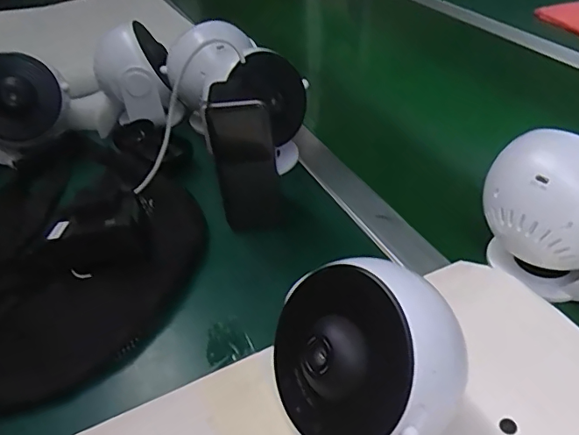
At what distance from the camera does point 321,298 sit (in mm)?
297

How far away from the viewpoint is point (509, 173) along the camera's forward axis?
0.383 metres

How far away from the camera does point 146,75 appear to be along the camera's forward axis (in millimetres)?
614

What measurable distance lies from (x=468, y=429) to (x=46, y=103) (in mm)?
577

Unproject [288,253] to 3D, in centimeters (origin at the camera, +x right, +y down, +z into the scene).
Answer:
(-0.1, 3.1, 45.4)

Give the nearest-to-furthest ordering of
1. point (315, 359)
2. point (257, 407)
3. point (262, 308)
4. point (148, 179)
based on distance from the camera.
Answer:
point (315, 359) → point (257, 407) → point (262, 308) → point (148, 179)

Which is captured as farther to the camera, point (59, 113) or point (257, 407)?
point (59, 113)

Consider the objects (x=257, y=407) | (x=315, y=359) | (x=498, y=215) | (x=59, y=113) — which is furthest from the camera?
(x=59, y=113)

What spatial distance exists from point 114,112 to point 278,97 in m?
0.276

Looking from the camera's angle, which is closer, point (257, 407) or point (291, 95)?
point (257, 407)

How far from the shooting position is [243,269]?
45.1cm

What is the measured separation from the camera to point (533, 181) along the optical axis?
14.36 inches

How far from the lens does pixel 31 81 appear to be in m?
0.598

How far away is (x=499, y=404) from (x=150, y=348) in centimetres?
25.7

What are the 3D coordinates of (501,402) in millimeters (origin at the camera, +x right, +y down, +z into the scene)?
(139, 121, 343)

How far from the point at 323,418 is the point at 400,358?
57mm

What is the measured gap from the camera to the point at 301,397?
0.290 meters

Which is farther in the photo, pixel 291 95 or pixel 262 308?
pixel 291 95

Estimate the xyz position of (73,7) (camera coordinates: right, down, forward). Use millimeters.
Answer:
(-528, -512, 1274)

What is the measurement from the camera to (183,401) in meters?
0.364

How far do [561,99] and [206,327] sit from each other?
1.321 meters

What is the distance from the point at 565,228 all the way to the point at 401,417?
0.197 meters

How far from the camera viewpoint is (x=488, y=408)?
338 mm
